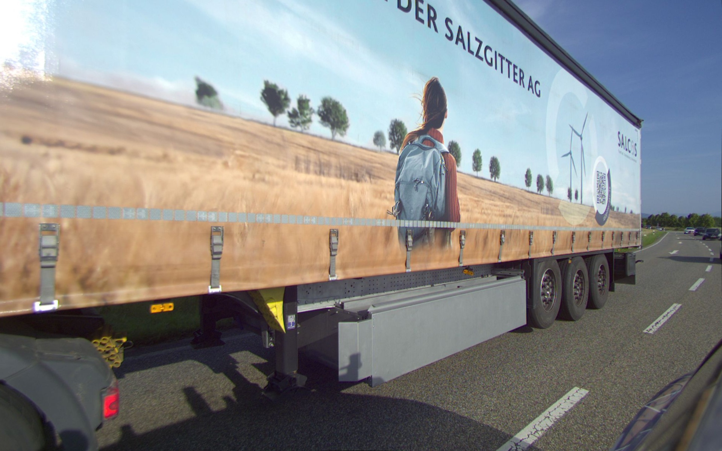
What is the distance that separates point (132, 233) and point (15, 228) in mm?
485

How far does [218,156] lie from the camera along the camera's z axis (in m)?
2.41

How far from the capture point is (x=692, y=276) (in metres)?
11.3

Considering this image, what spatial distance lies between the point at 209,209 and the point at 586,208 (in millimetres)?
6023

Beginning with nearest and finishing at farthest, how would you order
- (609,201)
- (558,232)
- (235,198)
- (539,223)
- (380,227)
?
(235,198), (380,227), (539,223), (558,232), (609,201)

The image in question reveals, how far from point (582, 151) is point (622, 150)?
2486 millimetres

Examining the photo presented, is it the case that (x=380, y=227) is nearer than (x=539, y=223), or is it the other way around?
(x=380, y=227)

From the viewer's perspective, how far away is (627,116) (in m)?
7.96

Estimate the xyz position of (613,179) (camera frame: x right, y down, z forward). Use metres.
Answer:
(4.83, -0.76, 7.02)

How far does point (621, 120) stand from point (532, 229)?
14.0 ft

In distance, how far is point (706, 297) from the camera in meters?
7.90

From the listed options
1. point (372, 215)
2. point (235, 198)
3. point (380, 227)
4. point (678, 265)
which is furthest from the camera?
point (678, 265)

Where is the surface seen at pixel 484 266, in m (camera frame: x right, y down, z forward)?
(1.62, 0.55, 4.70)

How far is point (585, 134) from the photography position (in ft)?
19.8

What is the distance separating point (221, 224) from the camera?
2.14 meters

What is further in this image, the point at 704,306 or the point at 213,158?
the point at 704,306

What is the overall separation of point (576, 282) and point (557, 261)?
2.80 ft

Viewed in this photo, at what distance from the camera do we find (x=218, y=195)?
7.52 feet

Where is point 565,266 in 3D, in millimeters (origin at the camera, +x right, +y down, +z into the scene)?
(3309, 685, 5910)

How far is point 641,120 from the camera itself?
28.2 feet

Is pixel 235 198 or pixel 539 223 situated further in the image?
pixel 539 223

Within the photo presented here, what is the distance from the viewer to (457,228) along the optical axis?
3792 mm

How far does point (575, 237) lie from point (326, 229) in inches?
176
